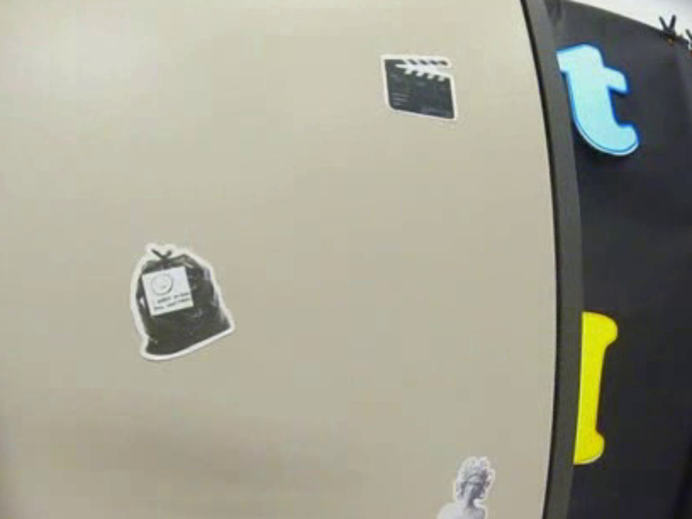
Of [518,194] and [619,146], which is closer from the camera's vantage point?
[518,194]

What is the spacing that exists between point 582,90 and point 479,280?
879 mm

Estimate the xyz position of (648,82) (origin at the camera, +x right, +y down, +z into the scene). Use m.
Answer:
(0.661, -0.491, 1.061)

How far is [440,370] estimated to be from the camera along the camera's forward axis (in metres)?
0.302

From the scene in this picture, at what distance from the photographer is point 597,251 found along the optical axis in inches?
37.96

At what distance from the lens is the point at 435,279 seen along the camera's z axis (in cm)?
30.7

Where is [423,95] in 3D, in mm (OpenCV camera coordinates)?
(46, -115, 322)

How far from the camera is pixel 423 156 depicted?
12.43 inches

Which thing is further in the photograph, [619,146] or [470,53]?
[619,146]

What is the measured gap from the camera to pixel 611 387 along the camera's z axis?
931 mm

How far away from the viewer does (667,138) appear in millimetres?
1043

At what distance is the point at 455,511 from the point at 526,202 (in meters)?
0.224

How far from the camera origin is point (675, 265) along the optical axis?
3.279 ft

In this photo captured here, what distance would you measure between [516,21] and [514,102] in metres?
0.088

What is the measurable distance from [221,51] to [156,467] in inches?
9.68

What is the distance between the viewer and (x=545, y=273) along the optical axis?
33.8 centimetres

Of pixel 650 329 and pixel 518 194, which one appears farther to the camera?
pixel 650 329

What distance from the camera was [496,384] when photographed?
1.033 ft

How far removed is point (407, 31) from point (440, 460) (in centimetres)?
30.1

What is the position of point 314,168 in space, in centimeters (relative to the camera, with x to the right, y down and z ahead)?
(-1.6, -5.5, 28.8)

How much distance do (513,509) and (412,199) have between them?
231 mm

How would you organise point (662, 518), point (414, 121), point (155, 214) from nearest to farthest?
point (155, 214) < point (414, 121) < point (662, 518)

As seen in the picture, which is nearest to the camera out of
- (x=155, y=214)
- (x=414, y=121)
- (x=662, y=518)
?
(x=155, y=214)
